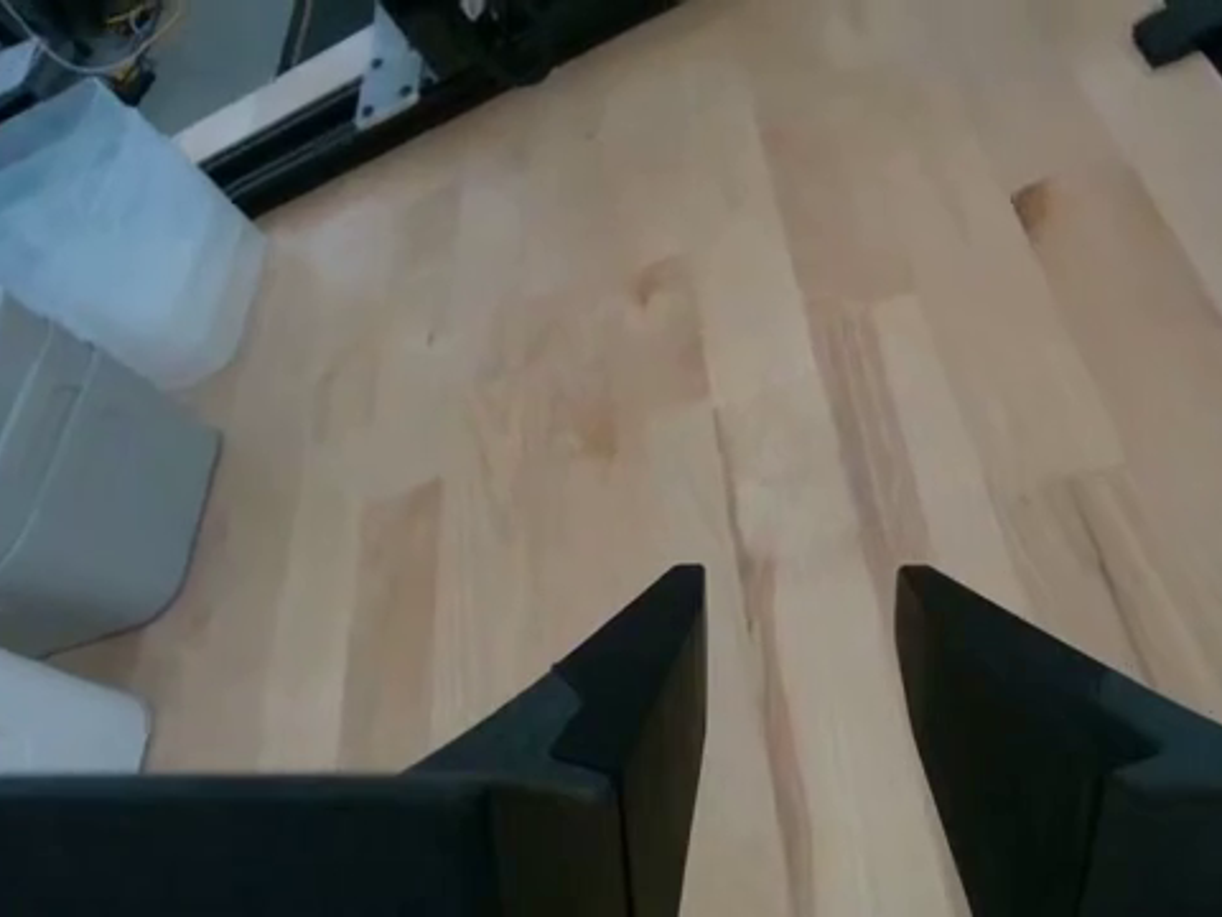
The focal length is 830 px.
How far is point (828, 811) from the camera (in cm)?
26.1
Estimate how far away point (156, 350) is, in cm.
48.4
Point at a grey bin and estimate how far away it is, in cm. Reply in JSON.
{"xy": [49, 569], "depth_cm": 37.8}
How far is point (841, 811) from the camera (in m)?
0.26
